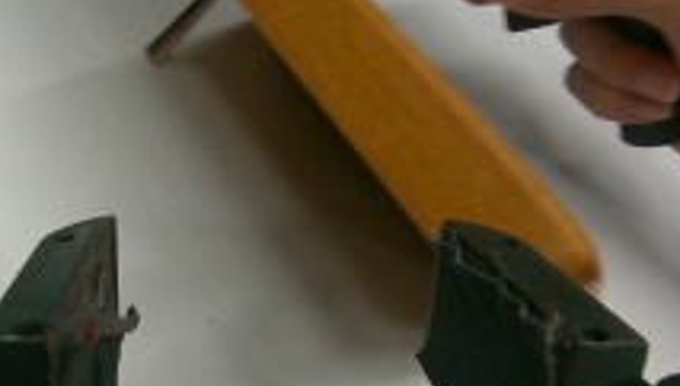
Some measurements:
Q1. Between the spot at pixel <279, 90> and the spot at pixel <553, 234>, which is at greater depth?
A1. spot at pixel <279, 90>

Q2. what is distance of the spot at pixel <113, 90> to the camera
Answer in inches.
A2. 8.9

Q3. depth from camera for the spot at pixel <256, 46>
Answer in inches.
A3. 11.0

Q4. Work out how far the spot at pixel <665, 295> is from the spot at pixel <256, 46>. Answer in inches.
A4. 7.4

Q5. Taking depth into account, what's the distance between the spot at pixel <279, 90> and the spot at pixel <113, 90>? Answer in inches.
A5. 2.6

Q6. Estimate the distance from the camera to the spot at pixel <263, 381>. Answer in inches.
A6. 7.1

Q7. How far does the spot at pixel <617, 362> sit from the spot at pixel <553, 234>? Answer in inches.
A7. 2.4

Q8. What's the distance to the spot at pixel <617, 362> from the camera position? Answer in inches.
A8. 3.1

